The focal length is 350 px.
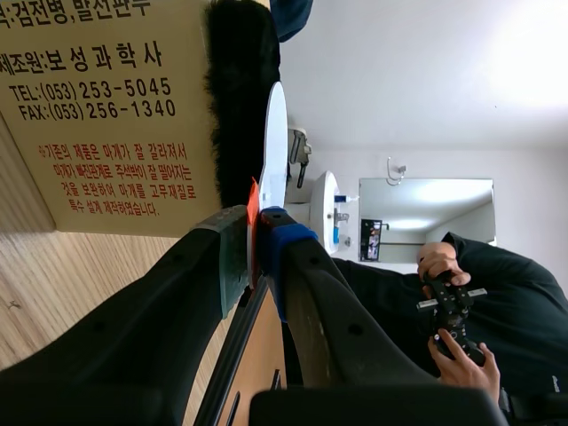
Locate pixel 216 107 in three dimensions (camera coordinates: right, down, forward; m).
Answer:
(-0.026, -0.038, 0.126)

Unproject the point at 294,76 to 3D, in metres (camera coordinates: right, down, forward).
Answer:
(0.022, -0.659, 1.704)

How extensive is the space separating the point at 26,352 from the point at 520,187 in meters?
2.764

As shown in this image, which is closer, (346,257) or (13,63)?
(13,63)

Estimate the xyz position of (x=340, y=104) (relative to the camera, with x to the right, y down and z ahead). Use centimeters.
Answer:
(28.4, -59.8, 194.6)

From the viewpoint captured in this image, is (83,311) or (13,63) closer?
(13,63)

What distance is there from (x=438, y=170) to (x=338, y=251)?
3.056 ft

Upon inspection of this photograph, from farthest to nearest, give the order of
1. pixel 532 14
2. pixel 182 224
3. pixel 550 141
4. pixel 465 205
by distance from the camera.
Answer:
pixel 465 205 > pixel 550 141 > pixel 532 14 > pixel 182 224

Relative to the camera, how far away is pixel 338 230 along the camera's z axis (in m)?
2.628

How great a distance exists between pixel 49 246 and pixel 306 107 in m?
1.937

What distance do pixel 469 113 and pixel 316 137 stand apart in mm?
950

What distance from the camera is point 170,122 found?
0.438ft

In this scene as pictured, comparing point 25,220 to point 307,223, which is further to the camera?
point 307,223

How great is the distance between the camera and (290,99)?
193.1 cm

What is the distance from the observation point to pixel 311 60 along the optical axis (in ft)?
5.172

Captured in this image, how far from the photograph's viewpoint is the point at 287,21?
57.8cm

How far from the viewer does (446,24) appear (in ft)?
4.261

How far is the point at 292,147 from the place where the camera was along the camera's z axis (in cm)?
215.6

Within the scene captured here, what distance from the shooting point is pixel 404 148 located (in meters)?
2.498

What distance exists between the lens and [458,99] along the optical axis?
1.810 metres

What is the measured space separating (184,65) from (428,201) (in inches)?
115.42

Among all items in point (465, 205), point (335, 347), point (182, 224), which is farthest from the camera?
point (465, 205)

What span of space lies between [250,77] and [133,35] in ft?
0.140
